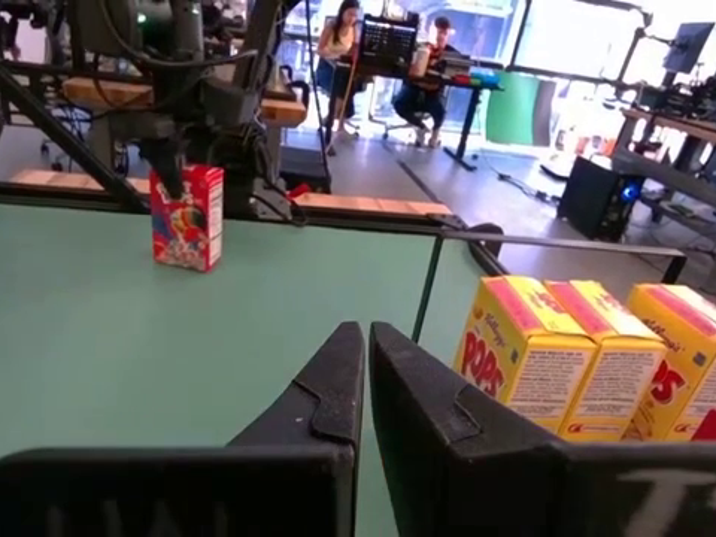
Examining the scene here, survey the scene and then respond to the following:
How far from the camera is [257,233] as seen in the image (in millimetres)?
709

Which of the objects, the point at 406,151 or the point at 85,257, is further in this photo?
the point at 406,151

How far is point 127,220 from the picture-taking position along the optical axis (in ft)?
2.200

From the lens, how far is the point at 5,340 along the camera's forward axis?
0.422 m

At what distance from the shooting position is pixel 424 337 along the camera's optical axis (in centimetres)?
54.5

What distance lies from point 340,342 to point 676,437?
0.322 m

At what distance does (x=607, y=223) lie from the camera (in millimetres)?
3369

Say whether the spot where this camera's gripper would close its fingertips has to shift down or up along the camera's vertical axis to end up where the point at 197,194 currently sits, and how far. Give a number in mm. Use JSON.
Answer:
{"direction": "up", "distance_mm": 102}

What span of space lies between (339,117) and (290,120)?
8.703 feet

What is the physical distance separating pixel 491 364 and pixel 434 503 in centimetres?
24.9

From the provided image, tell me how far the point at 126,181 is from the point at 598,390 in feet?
2.132

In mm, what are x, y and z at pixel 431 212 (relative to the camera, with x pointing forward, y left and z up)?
(882, -130, 100)

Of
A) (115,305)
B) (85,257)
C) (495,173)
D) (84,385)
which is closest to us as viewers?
(84,385)

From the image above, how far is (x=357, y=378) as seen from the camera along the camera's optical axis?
7.9cm

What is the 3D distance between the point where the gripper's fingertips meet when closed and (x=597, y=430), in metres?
0.257

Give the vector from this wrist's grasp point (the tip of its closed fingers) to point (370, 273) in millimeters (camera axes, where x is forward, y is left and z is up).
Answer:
(550, -12, 11)

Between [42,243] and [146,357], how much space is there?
0.880ft

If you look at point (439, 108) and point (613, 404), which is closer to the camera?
point (613, 404)

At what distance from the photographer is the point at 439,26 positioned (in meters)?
4.173

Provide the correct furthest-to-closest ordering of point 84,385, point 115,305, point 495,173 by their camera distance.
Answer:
point 495,173
point 115,305
point 84,385

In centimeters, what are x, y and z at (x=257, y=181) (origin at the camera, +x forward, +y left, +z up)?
(76.4, 16.0, 13.8)

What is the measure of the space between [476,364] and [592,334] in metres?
0.073

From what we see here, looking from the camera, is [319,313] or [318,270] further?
[318,270]

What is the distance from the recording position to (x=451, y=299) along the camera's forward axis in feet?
2.080

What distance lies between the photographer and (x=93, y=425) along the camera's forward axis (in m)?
0.359

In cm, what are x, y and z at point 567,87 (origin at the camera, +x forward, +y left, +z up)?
(445.1, -186.0, 161.8)

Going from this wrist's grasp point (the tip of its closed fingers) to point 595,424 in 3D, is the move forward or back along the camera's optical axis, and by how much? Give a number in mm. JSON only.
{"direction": "forward", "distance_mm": 195}
